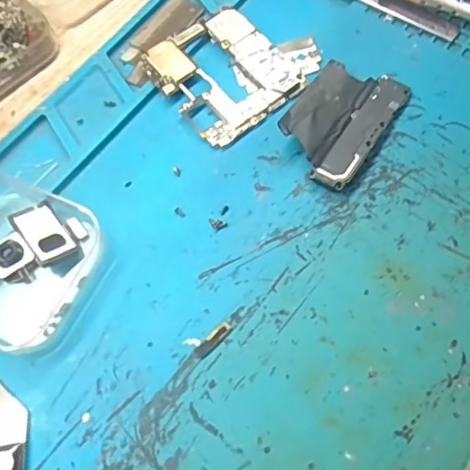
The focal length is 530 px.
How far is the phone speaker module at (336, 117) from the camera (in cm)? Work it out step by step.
Edges: (387, 76), (313, 179)
Physical span ≈ 5.8 cm
Span in the image = sqrt((387 - 313)^2 + (179 - 76)^2) = 127 px
Depth = focal length * physical span / span in the image = 530 * 5.8 / 127 = 24.2 cm
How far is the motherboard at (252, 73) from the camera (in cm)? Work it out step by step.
Edges: (199, 132), (315, 44)
Physical span ≈ 7.2 cm
Span in the image = sqrt((315 - 199)^2 + (132 - 44)^2) = 146 px
Depth = focal length * physical span / span in the image = 530 * 7.2 / 146 = 26.1 cm
